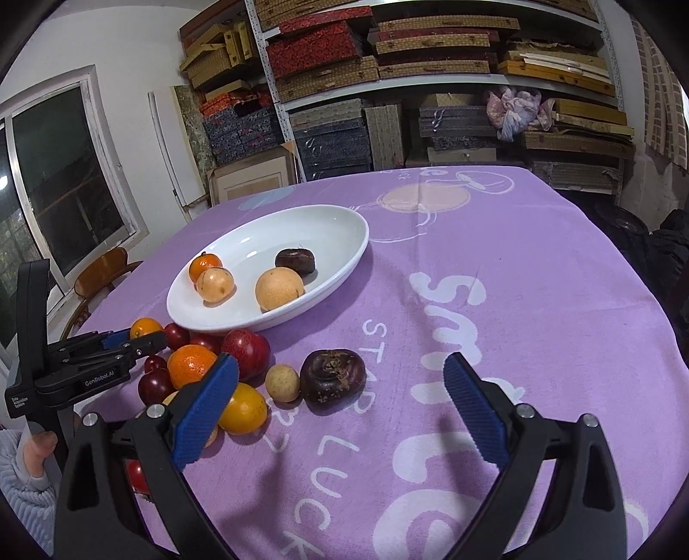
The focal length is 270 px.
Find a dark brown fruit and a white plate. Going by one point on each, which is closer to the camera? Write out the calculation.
Dark brown fruit: pixel (297, 259), depth ≈ 25.7 cm
White plate: pixel (333, 232), depth ≈ 34.6 cm
Comparison: 25.7 < 34.6
Closer: dark brown fruit
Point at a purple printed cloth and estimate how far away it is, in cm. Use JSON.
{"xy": [477, 261], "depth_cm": 25.5}
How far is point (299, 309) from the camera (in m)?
0.216
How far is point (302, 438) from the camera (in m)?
0.152
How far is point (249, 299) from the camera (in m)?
0.278
